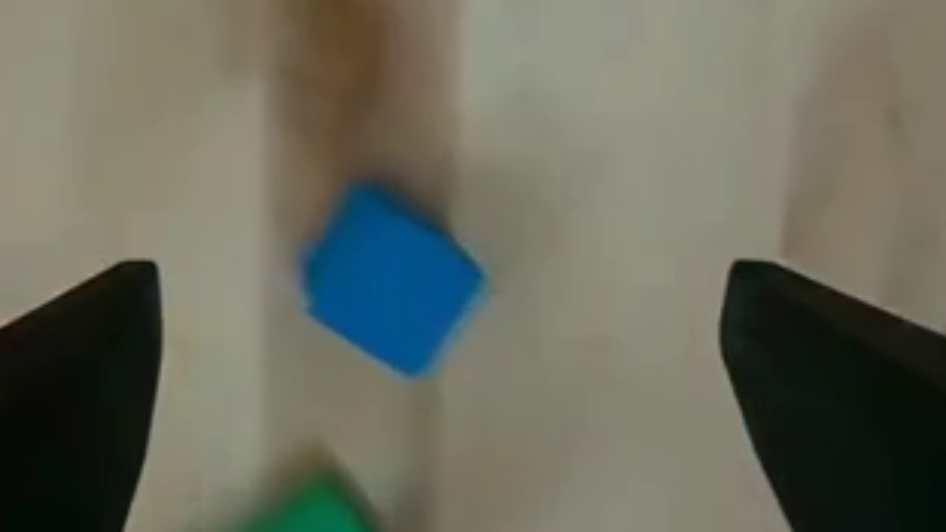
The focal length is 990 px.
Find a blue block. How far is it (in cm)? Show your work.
Position in the image: (390, 275)
Edge pixels: (323, 236), (454, 326)
Apparent size = sqrt((454 - 323)^2 + (326 - 236)^2) = 159 px
Physical size ≈ 3.6 cm
Depth = focal length * physical size / apparent size = 990 * 3.6 / 159 = 22.4 cm
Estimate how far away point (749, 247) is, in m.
0.27
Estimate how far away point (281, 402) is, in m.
0.25
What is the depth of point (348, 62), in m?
0.24
